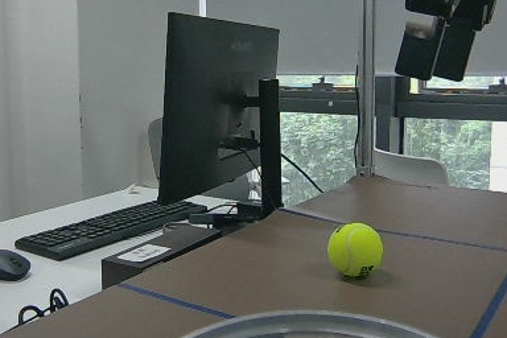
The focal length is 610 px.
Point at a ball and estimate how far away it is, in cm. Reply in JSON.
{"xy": [355, 244], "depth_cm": 75.5}
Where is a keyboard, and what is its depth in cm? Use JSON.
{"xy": [70, 240], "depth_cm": 120.1}
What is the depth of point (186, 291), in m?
0.727
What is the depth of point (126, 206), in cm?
153.9
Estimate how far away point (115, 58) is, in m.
2.411
